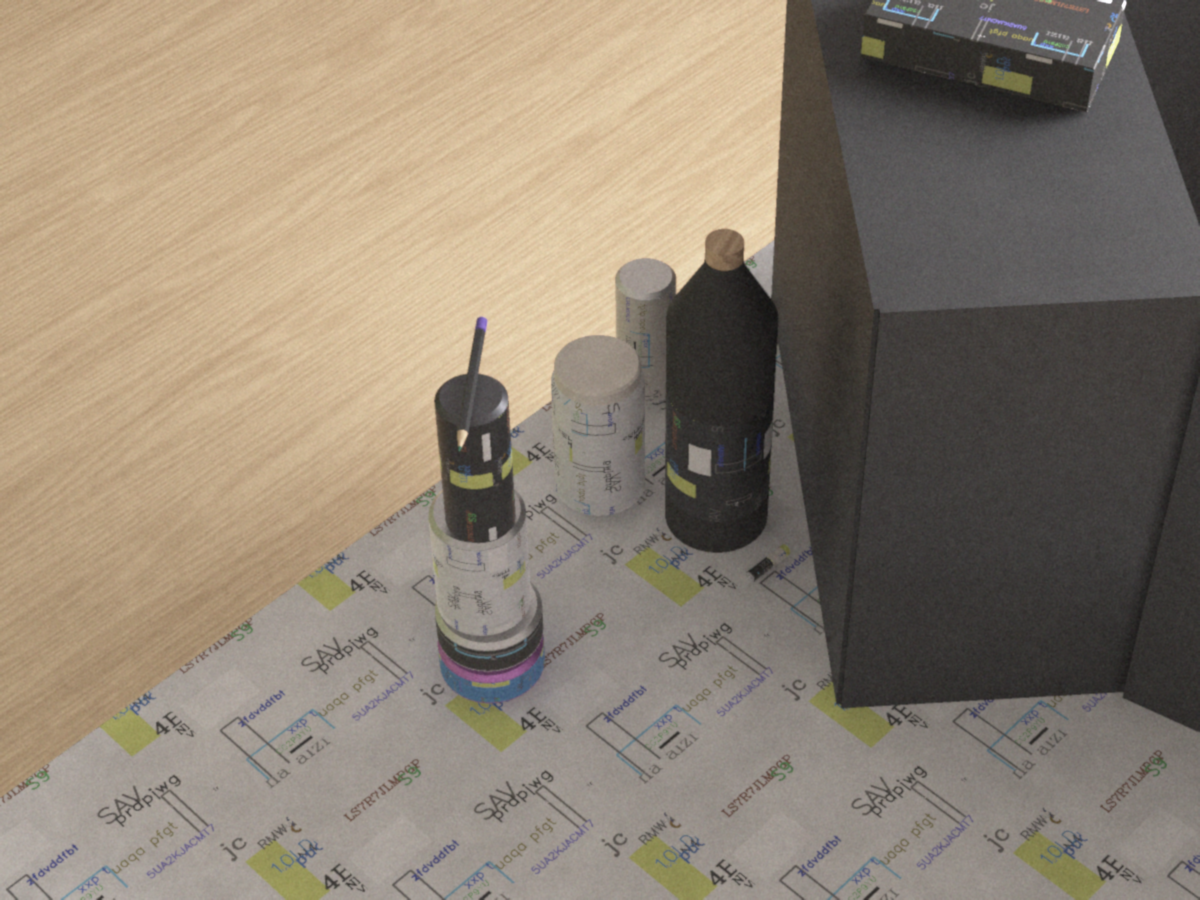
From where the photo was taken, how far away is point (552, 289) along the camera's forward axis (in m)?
3.457

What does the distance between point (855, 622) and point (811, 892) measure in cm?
20.5

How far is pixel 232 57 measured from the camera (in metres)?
3.846

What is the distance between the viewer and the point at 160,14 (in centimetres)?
392.9

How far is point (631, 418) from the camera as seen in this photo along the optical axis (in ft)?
6.379

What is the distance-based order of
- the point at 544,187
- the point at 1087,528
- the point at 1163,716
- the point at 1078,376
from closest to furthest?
the point at 1078,376 < the point at 1087,528 < the point at 1163,716 < the point at 544,187

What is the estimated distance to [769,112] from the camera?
12.234 ft

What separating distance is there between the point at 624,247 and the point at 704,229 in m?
0.126

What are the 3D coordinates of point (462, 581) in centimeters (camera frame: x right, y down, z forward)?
(-10.4, 10.0, 179.5)

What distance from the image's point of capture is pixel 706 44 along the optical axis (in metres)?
3.851

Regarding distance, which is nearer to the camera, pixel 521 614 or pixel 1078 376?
pixel 1078 376

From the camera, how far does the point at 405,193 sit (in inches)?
142.07

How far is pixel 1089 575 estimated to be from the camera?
1.777 meters

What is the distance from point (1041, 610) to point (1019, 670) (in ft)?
0.243

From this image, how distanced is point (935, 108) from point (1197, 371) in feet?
0.885

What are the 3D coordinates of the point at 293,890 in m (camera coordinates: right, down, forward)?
(-0.229, 0.330, 1.772)

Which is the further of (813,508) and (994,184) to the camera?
(813,508)
